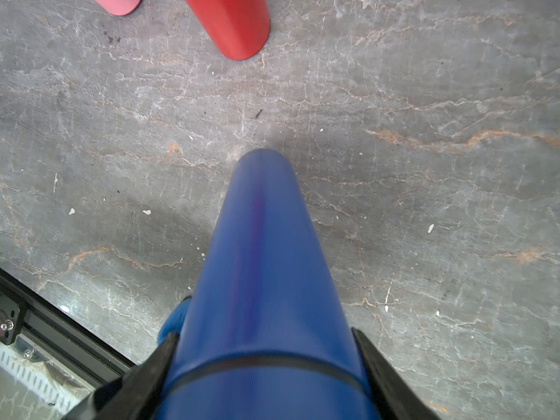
Q: At what distance from the camera does the point at (159, 250) appear? Report lengths in cm. No need to be exact. Return JSON.
A: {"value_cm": 29}
Q: i need the depth for the point at (116, 17)
Report lengths in cm. No need to be exact. Return JSON.
A: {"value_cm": 27}
Q: The point at (477, 102) — depth? Report lengths in cm. No need to be exact. Return JSON.
A: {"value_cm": 23}
Q: If I drew a straight line from the point at (159, 250) to the point at (116, 17), how long would it be? Report lengths in cm. No need to be exact. Return JSON.
A: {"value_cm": 27}
Q: The point at (36, 289) and the point at (338, 51): which one is nearer to the camera? Return JSON.
A: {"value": "point at (338, 51)"}
Q: How far is the point at (21, 313) from where the picture was taken? Report lengths in cm. No need to be exact. Return JSON.
A: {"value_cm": 32}
Q: What's the depth to the point at (165, 194)? Report lengths in cm. No need to be exact. Return JSON.
A: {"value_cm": 28}
